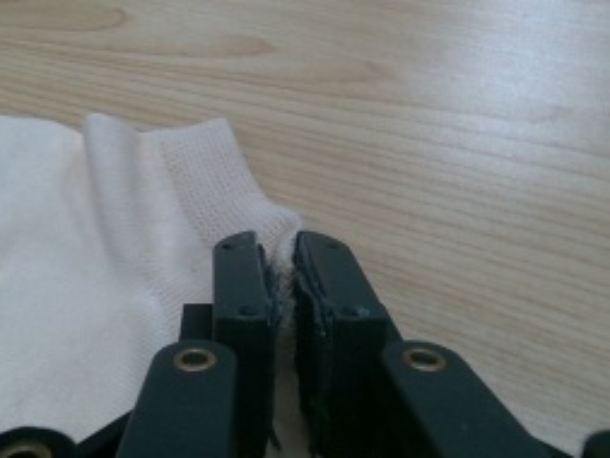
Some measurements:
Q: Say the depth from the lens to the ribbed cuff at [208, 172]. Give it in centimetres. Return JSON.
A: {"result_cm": 11.4}
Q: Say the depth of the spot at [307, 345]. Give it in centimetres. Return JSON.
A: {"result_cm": 8.1}
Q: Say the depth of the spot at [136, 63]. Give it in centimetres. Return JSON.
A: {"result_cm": 15.6}
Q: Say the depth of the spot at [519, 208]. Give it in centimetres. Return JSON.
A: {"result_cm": 13.2}
